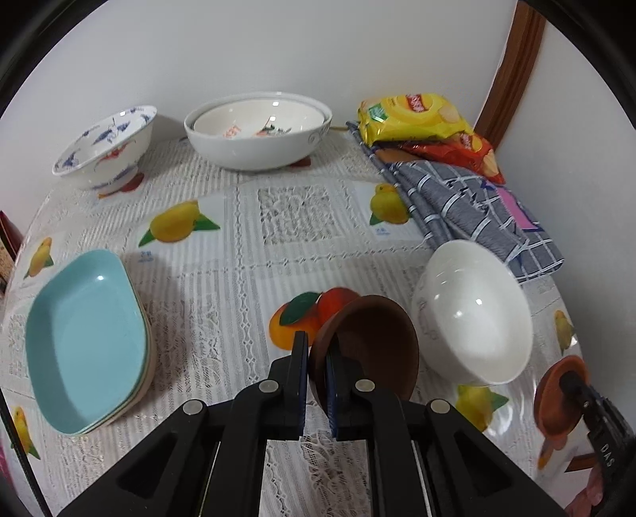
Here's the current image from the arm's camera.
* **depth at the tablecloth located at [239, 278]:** 20.3 centimeters
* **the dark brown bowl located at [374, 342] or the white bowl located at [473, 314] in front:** the dark brown bowl
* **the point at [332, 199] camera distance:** 27.1 centimeters
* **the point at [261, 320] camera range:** 18.6 centimeters
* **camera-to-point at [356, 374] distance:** 8.7 centimeters
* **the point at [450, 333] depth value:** 19.9 centimeters
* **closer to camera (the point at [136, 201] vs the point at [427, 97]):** the point at [136, 201]
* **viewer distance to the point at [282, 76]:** 30.2 centimeters
